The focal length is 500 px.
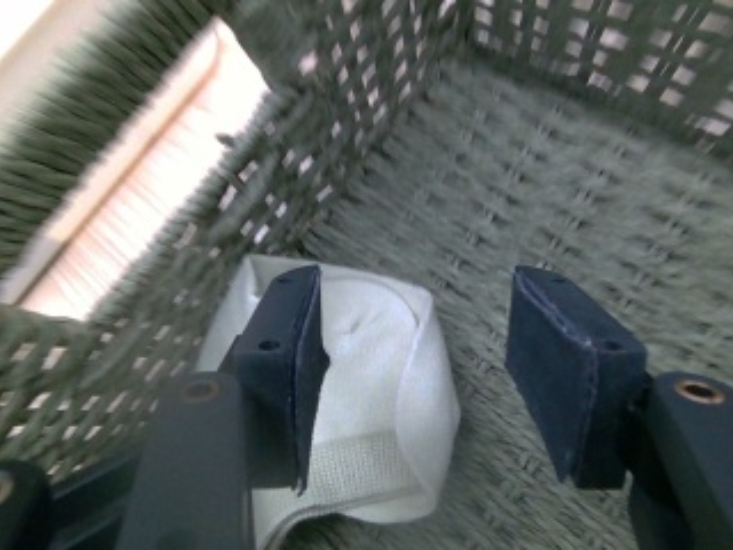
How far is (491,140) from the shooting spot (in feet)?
0.615

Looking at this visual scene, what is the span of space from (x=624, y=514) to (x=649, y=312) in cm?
6.1

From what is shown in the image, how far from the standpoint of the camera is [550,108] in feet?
0.607

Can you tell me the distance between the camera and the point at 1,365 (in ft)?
0.373

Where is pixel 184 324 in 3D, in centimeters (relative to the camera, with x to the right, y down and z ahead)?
(-5.8, 1.6, 16.0)

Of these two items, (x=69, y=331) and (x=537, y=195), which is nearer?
(x=69, y=331)

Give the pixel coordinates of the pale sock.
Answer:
[392,379]

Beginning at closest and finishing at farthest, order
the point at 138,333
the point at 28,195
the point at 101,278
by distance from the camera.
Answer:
1. the point at 28,195
2. the point at 138,333
3. the point at 101,278

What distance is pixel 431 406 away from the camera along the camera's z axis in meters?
0.138

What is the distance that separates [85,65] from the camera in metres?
0.093

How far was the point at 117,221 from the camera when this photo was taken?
0.751 ft

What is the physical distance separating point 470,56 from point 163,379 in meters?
0.170

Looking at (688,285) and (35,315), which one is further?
(688,285)

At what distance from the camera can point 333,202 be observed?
0.194 m

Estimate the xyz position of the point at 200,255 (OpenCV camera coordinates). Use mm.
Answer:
(-49, -6, 146)

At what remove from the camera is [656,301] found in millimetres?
158

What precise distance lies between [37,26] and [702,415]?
0.695 ft

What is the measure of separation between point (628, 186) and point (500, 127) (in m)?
0.051
